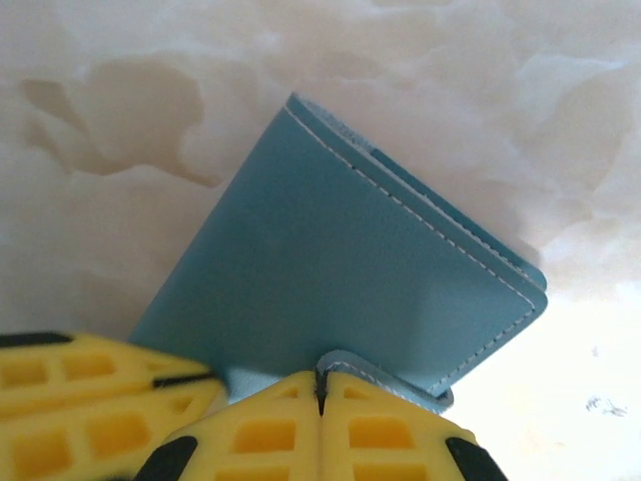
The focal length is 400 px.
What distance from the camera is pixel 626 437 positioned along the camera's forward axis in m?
0.131

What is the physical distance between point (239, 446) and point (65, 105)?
83 millimetres

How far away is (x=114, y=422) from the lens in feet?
0.240

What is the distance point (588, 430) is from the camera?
130mm

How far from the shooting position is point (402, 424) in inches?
2.71

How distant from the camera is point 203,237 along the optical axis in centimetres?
8.7

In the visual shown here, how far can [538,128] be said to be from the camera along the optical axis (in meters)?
0.090

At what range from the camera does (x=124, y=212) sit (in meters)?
0.100

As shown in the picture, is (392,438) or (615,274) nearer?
(392,438)

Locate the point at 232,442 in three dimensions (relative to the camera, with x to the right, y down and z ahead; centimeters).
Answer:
(-1.5, 3.3, 6.5)

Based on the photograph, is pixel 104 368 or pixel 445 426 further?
pixel 104 368

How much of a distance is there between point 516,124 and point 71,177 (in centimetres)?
10.7

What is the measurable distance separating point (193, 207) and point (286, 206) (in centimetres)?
3.0

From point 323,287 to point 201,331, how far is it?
3.2 cm

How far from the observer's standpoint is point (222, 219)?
0.277 feet

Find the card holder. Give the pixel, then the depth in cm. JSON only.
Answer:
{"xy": [341, 271], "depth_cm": 8.7}

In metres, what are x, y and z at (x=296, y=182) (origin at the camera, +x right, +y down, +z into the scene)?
(-0.005, -0.012, 0.079)
